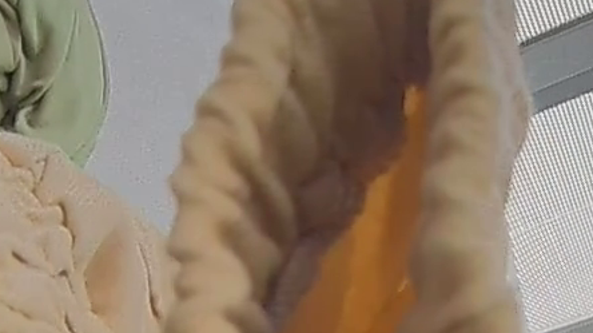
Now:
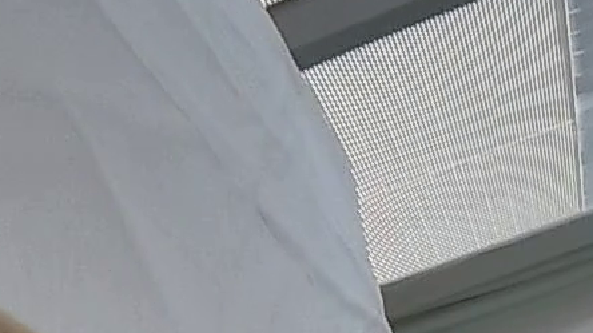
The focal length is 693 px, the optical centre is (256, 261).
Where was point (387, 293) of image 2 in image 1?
out of view
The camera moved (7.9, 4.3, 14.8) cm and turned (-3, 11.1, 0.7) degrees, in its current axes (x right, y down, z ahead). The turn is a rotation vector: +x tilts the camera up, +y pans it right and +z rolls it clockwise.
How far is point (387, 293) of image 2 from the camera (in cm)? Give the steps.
In image 1: out of view, so can't triangulate
Depth: about 207.4 cm
